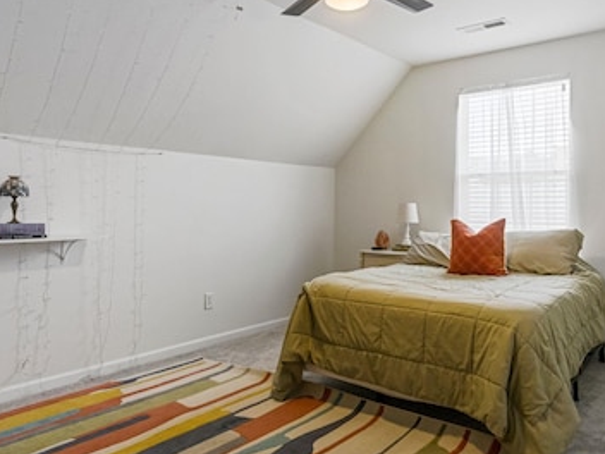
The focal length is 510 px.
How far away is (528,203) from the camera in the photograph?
13.4ft

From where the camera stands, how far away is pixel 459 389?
7.76 feet

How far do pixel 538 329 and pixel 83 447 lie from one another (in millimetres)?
2147

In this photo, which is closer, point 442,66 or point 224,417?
point 224,417

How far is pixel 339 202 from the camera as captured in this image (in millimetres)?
5376

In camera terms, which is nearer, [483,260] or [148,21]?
[148,21]

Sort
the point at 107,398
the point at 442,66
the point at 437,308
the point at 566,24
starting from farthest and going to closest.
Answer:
the point at 442,66 → the point at 566,24 → the point at 107,398 → the point at 437,308

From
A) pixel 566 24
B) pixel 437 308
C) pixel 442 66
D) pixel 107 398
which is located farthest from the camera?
pixel 442 66

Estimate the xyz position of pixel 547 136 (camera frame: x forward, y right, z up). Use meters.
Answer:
(3.99, 1.96, 0.73)

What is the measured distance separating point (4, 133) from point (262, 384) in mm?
2157

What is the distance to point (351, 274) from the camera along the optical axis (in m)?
3.33

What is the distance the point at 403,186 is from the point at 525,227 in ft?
3.93

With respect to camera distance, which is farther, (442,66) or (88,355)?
(442,66)

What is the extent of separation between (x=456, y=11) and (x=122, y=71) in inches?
86.8

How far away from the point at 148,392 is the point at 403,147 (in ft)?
10.2

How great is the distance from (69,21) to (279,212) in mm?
2570

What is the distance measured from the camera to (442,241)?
13.1ft

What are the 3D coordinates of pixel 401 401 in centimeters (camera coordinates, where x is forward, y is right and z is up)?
(294, 57, -100)

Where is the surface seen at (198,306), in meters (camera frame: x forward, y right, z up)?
(4.12, -0.83, -0.63)

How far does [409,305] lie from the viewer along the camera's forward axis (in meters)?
2.58

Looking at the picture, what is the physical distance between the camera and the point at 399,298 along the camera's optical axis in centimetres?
265

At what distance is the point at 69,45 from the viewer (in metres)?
2.75

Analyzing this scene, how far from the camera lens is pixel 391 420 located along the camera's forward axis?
2700 mm
